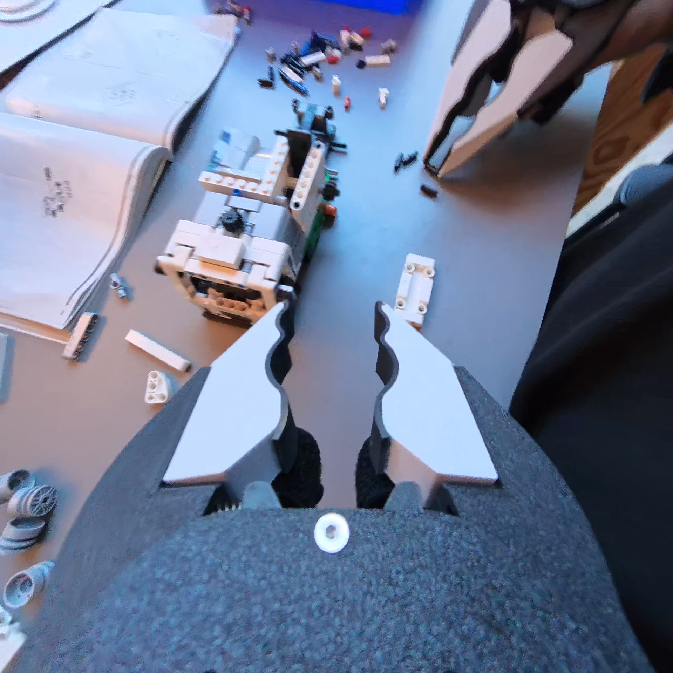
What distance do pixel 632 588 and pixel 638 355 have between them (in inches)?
3.82

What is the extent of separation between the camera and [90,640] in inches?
1.52

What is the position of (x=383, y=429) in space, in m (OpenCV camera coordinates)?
(0.012, 0.024, 0.073)

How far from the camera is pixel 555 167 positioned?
0.26 metres

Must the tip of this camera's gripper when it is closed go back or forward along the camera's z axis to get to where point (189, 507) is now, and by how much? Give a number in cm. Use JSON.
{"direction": "back", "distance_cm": 9.6}

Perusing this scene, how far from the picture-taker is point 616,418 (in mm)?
141

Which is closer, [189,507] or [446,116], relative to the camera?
[189,507]

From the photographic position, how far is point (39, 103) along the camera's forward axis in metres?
0.28

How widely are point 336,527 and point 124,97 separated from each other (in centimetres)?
40.9

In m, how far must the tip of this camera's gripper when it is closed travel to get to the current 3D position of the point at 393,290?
0.09

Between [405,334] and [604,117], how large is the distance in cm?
87.6

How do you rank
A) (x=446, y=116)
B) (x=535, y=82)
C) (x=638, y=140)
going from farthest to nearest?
(x=638, y=140), (x=446, y=116), (x=535, y=82)

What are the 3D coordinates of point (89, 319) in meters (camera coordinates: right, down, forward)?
(-0.192, -0.013, 0.220)

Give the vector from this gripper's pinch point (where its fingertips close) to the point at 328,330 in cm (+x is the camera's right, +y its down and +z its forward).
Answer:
(-0.6, 0.9, 6.7)

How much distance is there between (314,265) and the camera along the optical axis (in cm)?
23.5

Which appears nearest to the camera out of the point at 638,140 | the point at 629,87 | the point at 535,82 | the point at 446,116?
the point at 535,82

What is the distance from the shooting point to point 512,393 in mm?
202

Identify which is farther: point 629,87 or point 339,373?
point 629,87

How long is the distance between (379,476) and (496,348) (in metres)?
0.13

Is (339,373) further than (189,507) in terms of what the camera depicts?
Yes

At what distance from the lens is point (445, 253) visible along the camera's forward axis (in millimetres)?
234

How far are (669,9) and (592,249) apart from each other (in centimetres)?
15.5

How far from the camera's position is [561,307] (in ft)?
0.63

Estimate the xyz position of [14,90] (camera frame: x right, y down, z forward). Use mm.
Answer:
(-320, -245, 280)

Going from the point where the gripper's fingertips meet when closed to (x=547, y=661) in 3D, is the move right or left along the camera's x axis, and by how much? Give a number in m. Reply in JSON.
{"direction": "right", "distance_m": 0.028}

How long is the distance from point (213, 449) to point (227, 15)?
0.46m

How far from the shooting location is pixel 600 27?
17.0cm
